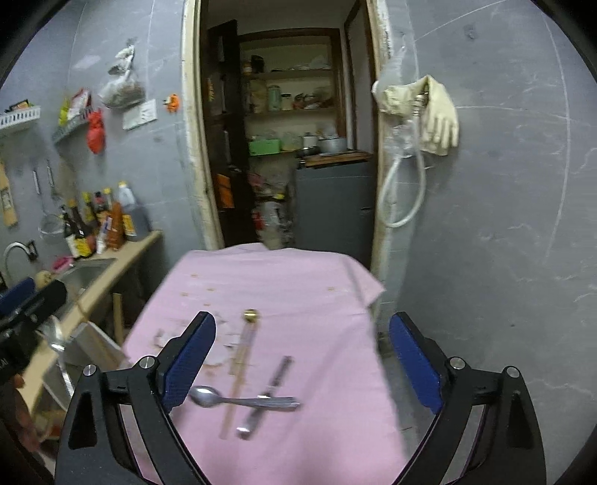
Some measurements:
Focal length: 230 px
(1) Judging from the image, how far is point (377, 201) from point (166, 421), in centimetres?
Solution: 95.8 centimeters
(2) How far away does point (263, 314) sit from the point where this was shot, in centimetres?
Solution: 43.3 centimeters
(3) Please tell me the depth of point (377, 201) as seen from the camera. In centimetres, please.
Solution: 89.5 centimeters
(4) Guess how far point (183, 94) is from the lens. In centimetres, please.
Solution: 60.7 centimeters
(5) Which is at a greater distance from the camera, point (326, 105) or point (439, 358)?
Solution: point (326, 105)
(6) How far is it from point (363, 416) over to point (439, 358), in centimetres?
Solution: 25.2 centimeters
(7) which one closer to camera, point (363, 416) or point (166, 421)?
Solution: point (166, 421)
